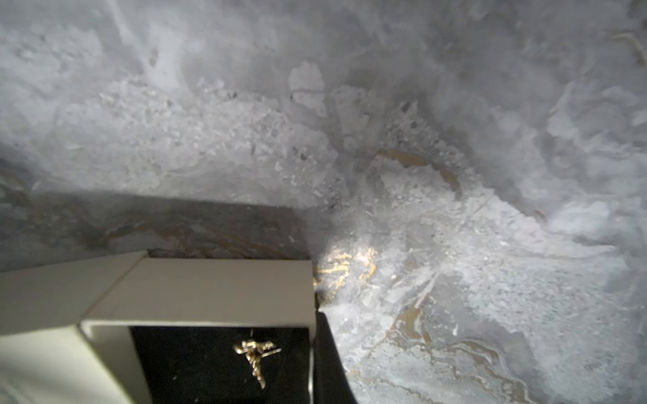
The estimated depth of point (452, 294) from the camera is 11cm.
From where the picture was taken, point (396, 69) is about 8cm away.
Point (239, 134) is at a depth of 8cm.
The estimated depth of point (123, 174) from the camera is 8cm.
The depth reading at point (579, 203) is 10cm.
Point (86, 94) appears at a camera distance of 7cm.
